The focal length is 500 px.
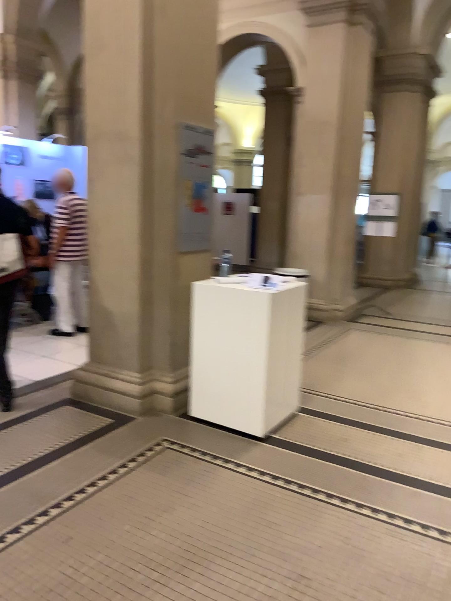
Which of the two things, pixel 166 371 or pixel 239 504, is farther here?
pixel 166 371

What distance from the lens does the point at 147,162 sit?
3482 millimetres

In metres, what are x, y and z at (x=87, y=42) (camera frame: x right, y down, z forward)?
(-0.98, -1.81, 3.53)

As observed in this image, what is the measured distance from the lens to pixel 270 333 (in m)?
3.19

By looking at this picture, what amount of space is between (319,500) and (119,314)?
75.6 inches

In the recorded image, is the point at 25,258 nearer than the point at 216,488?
No

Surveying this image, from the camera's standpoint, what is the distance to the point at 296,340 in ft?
11.5

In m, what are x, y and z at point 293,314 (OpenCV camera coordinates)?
(0.46, 0.11, 3.39)

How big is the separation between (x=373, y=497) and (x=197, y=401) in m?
1.36

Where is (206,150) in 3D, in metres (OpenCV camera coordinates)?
(-0.15, -1.11, 3.73)

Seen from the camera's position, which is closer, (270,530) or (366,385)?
(270,530)

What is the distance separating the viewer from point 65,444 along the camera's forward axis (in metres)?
3.17

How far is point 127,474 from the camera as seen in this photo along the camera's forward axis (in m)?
2.82

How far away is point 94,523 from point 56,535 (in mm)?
173

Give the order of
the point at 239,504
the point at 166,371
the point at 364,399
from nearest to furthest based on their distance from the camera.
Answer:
the point at 239,504 → the point at 166,371 → the point at 364,399

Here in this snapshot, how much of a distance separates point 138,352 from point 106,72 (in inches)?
78.1

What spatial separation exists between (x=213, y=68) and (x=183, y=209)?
109 cm

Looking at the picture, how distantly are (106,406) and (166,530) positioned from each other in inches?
61.2

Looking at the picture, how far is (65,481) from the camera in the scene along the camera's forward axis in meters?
2.73

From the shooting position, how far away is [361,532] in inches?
93.7

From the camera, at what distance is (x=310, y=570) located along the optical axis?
2.12m

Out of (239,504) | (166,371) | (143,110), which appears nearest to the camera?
(239,504)

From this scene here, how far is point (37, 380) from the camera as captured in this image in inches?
159
